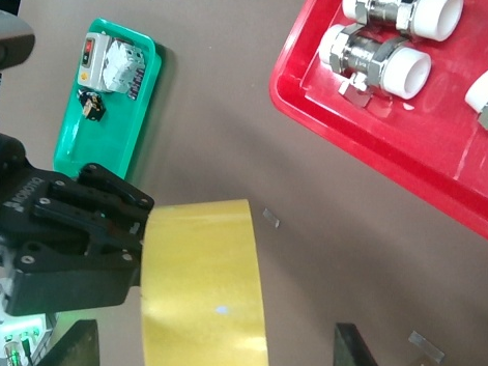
Give me the in-plane correction for aiming the gripper at the red tray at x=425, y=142.
6.8 in right; 3.0 in up
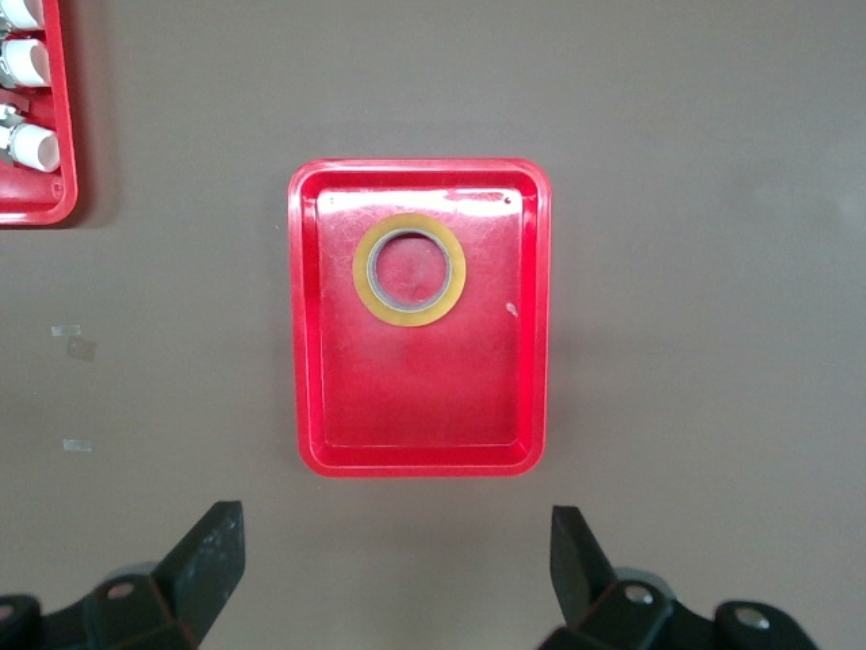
Give me the in-plane correction for aiming the gripper at the red tray at x=422, y=256.
0.0 in right; 3.5 in up
